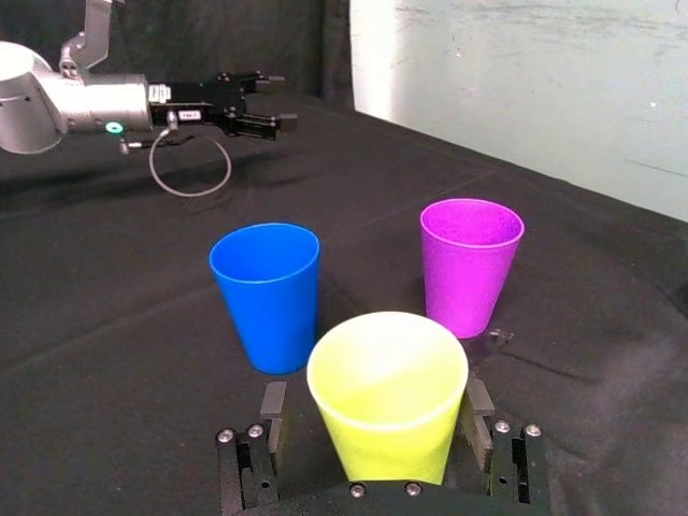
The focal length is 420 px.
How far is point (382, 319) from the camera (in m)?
0.180
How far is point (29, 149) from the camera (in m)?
0.410
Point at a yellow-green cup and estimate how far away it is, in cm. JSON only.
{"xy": [388, 371], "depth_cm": 18.8}
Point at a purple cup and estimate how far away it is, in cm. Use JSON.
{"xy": [471, 235], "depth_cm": 30.6}
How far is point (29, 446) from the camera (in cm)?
23.4
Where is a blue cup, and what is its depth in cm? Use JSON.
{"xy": [266, 263], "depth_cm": 28.3}
